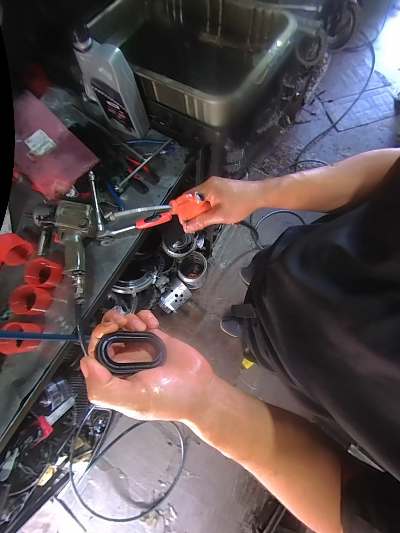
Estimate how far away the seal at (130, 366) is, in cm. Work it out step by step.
Edges: (94, 353), (166, 353)
Actual size: about 7.1 cm
Size in the image = 166 - 94 = 72 px
Focal length: about 230 px
Depth = focal length * actual size / size in the image = 230 * 7.1 / 72 = 22.7 cm
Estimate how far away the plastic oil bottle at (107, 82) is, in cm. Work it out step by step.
Edges: (85, 26), (120, 131)
Actual size: about 27.7 cm
Size in the image = sqrt((120 - 85)^2 + (131 - 26)^2) = 111 px
Depth = focal length * actual size / size in the image = 230 * 27.7 / 111 = 57.4 cm
